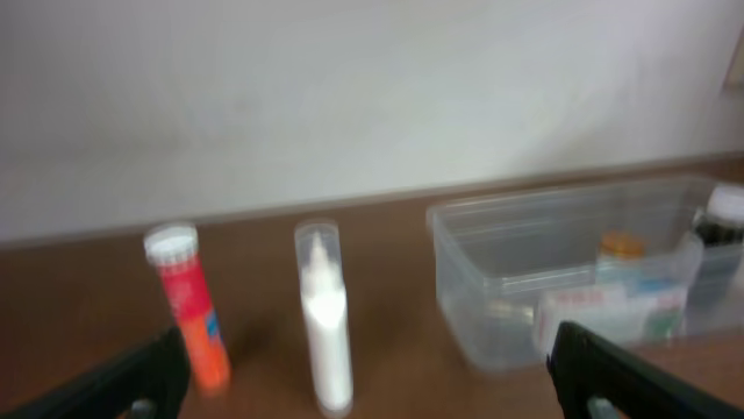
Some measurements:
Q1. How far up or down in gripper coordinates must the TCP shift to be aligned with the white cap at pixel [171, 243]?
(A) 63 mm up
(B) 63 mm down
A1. B

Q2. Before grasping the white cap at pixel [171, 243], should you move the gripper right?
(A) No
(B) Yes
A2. A

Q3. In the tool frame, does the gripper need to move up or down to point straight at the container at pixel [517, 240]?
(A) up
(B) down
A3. B

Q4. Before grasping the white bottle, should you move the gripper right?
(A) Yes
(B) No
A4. B

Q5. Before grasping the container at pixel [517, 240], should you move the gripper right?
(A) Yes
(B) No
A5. A

